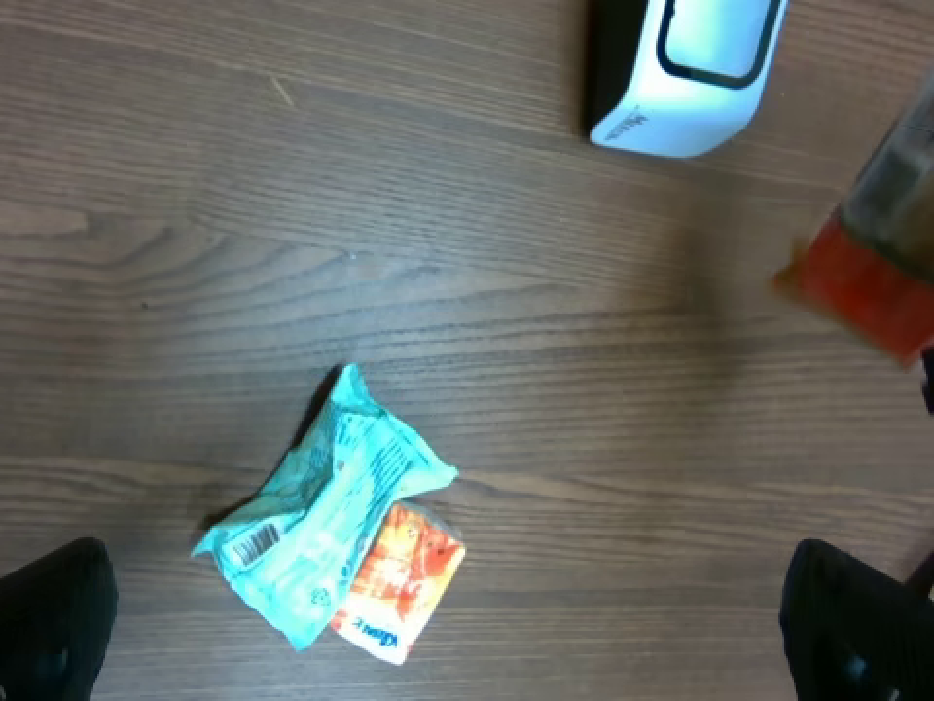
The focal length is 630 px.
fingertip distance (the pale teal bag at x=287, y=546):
246 mm.
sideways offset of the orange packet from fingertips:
11 mm left.
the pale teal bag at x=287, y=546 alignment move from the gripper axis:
77 mm left, 157 mm down.
